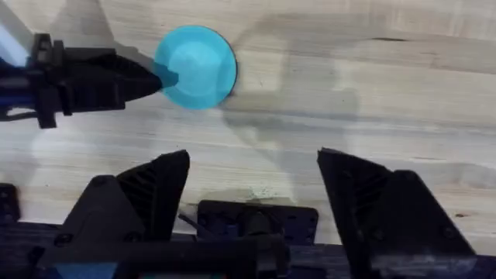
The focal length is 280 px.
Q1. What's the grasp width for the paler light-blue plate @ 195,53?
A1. About 114 mm.

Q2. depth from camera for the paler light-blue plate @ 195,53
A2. 392 mm from the camera.

